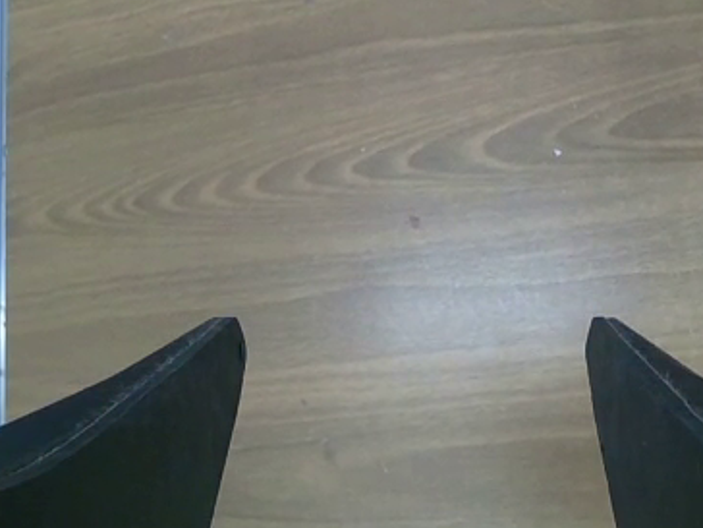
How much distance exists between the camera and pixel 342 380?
0.35 m

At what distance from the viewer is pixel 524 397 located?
0.33m

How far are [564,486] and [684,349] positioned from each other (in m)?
0.08

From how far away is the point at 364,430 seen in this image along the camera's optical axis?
34.9cm

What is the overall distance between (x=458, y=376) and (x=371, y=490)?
6.5 cm

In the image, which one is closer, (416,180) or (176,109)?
(416,180)

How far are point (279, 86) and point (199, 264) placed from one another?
0.315ft

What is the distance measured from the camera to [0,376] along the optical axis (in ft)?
1.36

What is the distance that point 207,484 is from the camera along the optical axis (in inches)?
5.29

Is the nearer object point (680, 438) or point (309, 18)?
point (680, 438)

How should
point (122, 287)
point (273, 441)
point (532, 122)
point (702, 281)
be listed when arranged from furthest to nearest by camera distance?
1. point (122, 287)
2. point (273, 441)
3. point (532, 122)
4. point (702, 281)

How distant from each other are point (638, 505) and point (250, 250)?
0.28m

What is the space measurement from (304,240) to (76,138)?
14.1 centimetres

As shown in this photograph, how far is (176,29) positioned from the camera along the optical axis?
40.1cm

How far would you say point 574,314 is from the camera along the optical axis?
1.063 feet

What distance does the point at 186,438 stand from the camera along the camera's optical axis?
0.409 feet

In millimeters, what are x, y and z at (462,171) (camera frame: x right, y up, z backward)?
(52, 43, -346)

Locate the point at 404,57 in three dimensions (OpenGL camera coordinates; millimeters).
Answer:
(26, 99, -361)

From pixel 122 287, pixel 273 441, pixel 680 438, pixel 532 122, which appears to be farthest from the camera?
pixel 122 287

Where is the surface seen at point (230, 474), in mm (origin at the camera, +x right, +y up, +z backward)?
(-56, -99, -367)

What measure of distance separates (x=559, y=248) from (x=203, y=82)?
19.8 cm

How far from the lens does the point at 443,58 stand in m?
0.35

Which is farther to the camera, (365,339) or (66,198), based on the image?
(66,198)
